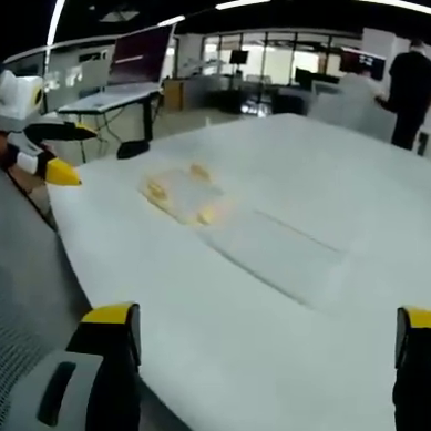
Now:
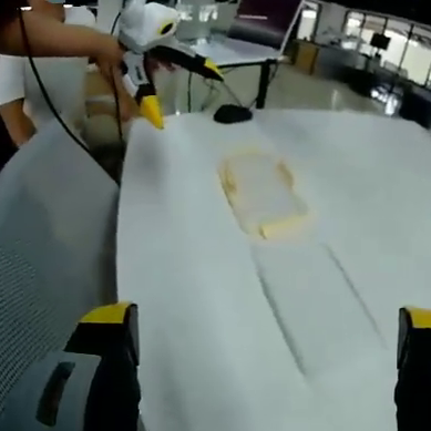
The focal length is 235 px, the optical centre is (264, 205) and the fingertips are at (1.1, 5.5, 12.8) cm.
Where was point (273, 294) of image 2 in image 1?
[238, 259]
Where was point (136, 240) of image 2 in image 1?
[94, 264]
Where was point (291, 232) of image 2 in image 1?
[226, 211]
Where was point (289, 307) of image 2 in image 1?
[257, 262]
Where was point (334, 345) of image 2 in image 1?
[313, 275]
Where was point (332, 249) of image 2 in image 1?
[267, 212]
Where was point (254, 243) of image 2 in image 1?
[198, 230]
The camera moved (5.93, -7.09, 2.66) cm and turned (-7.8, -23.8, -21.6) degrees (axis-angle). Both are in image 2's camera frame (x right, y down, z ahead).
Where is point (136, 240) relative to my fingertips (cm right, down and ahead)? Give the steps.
In image 1: (94, 264)
Lens distortion: too large to triangulate
Depth ≈ 27.8 cm
Right of the camera ≈ -17.0 cm
Down from the camera ≈ 4.8 cm
Offset = (right, down, depth) - fingertips = (-17.0, 4.8, 27.8) - (1.1, 5.5, 12.8) = (-18.1, -0.7, 15.0) cm
If I closed now, would that point be between the fingertips? no
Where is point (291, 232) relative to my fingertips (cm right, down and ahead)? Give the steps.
In image 1: (226, 211)
Lens distortion: small
With the camera's turn undone = (226, 211) rotated by (7.8, 23.8, 21.6) degrees = (330, 183)
Disparity in y = 183 - 232 = -49 px
Pixels from centre = 183 - 205 = -22 px
Depth = (focal length * move down - pixels from centre * move ahead) / disparity = (235 * (-7.09) - (-22) * 2.66) / (-49) = (-1666.15 - (-58.52)) / (-49) = -1607.63 / (-49) = 32.8 cm
Right of the camera = (x - centre x) * depth / focal length = (291 - 264) * 32.8 / 235 = 3.8 cm
Down from the camera = (y - centre y) * depth / focal length = (232 - 205) * 32.8 / 235 = 3.8 cm
Offset = (right, down, depth) - fingertips = (3.8, 3.8, 32.8) - (1.1, 5.5, 12.8) = (2.7, -1.7, 20.0) cm
If I closed now, would that point be between the fingertips? no
